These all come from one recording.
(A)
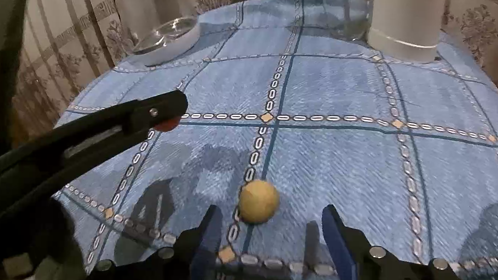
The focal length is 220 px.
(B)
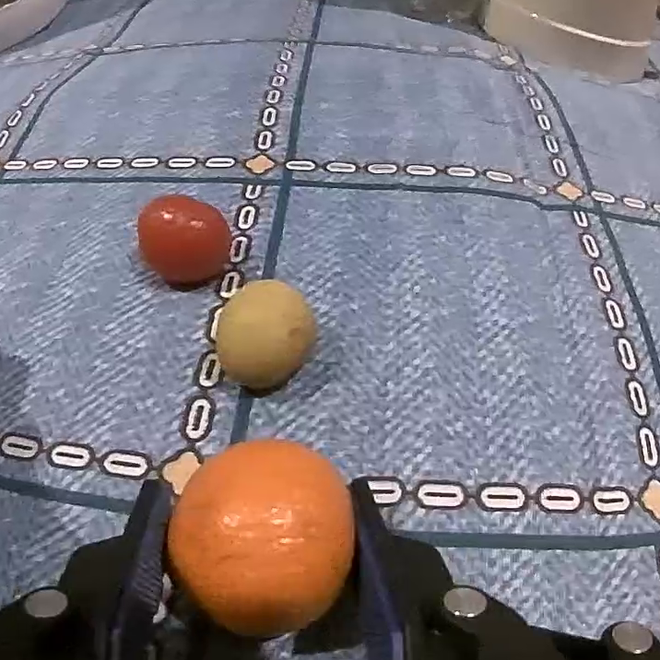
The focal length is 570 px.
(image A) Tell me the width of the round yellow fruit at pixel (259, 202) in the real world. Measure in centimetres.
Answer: 2.6 centimeters.
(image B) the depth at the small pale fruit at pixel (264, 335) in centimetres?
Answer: 13.9 centimeters.
